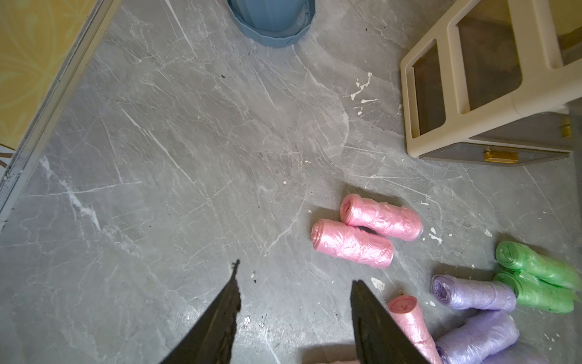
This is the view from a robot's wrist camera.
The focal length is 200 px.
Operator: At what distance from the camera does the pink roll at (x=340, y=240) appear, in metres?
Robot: 0.243 m.
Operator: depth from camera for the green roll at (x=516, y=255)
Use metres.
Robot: 0.293 m.
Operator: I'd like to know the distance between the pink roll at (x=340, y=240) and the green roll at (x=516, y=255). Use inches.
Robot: 10.7 in.
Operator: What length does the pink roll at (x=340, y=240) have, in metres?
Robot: 0.104 m.
